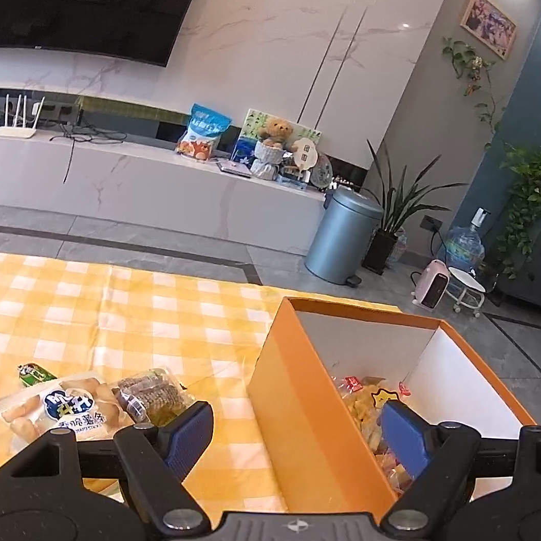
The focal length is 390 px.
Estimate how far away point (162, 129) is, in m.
1.519
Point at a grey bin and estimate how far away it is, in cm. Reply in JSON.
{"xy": [339, 247], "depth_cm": 166.0}
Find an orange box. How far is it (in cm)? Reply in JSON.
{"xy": [327, 470], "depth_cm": 23.6}
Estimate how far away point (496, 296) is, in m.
2.506
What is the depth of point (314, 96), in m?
1.631
